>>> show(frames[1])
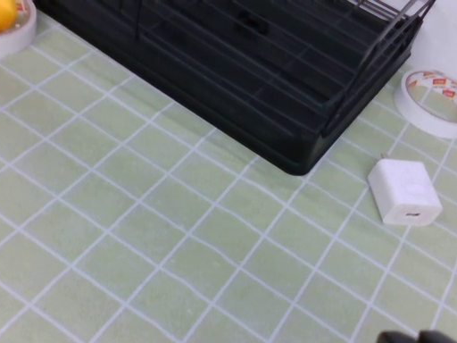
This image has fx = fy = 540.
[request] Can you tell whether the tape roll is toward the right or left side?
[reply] right
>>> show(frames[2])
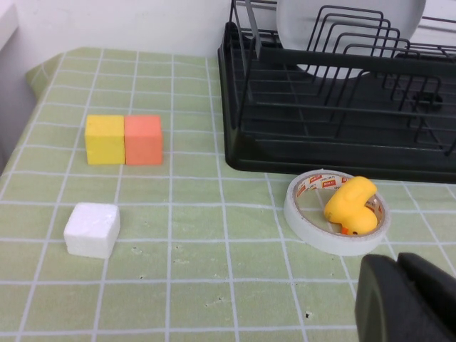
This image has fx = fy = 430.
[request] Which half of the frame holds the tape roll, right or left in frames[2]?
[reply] right
